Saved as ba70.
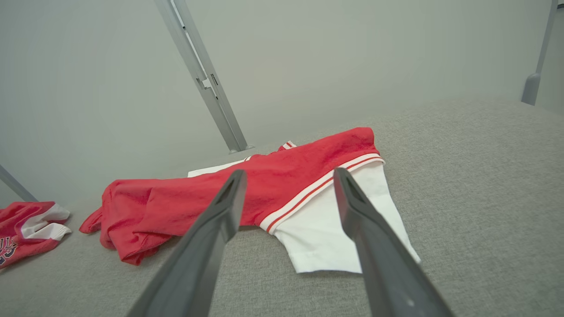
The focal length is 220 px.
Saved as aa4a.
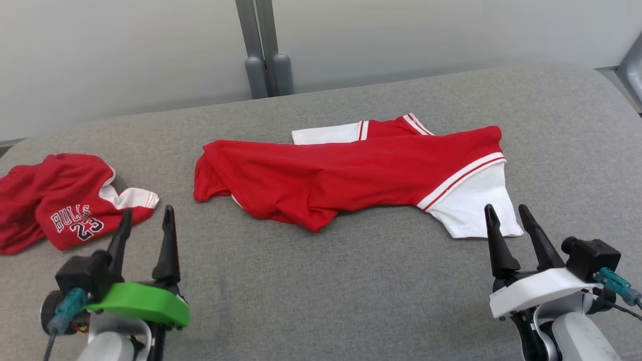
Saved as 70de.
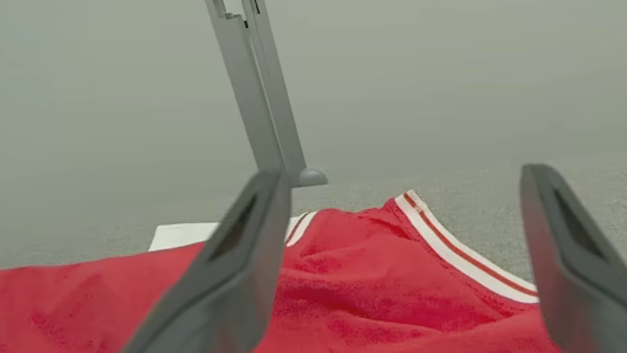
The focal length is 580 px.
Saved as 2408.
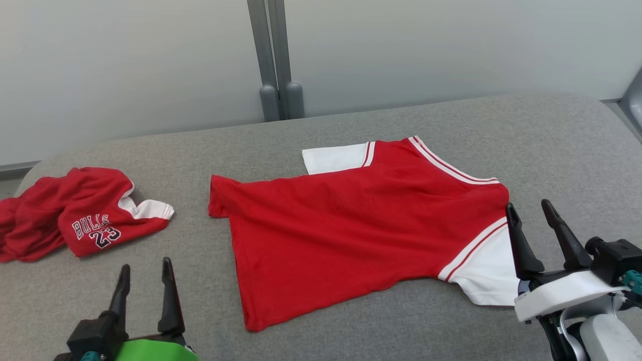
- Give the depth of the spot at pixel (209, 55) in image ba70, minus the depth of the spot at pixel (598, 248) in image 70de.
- 550 mm
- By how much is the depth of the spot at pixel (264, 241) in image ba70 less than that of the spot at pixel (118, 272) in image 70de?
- 117 mm
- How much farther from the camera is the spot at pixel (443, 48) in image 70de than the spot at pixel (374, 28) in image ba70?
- 120 mm
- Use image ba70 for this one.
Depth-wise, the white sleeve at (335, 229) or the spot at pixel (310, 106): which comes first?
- the white sleeve at (335, 229)
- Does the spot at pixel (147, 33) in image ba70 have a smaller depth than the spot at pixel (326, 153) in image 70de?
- yes
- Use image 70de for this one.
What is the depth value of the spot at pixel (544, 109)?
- 709 mm
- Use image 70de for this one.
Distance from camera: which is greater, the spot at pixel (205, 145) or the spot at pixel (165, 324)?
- the spot at pixel (205, 145)
